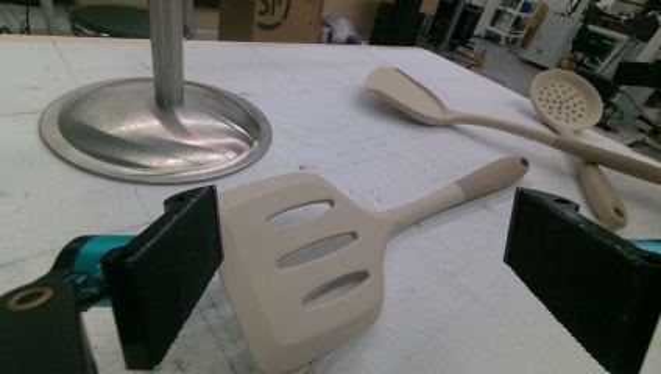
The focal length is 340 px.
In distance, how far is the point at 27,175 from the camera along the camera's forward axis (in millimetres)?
178

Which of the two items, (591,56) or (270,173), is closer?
(270,173)

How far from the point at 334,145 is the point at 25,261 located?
0.20 m

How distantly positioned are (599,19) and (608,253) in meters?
5.51

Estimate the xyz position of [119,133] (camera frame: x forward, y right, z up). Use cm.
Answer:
(21.4, -13.5, 3.4)

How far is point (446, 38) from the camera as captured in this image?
3.22m

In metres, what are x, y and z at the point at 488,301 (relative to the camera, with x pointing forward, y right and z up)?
(0.187, 0.088, -0.064)

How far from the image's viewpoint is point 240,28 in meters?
1.73

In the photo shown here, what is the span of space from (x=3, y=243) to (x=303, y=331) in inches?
5.34

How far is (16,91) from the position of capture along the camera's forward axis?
0.23 meters

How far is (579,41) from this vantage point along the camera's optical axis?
415.6 centimetres

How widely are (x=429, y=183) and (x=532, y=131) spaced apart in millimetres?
172

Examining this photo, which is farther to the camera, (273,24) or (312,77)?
(273,24)

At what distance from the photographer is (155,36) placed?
21.0 cm

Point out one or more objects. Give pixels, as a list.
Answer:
- slotted turner [312, 261]

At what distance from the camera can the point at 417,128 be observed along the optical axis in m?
0.35

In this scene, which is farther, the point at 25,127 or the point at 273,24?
the point at 273,24

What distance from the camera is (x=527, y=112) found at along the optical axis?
0.50 metres
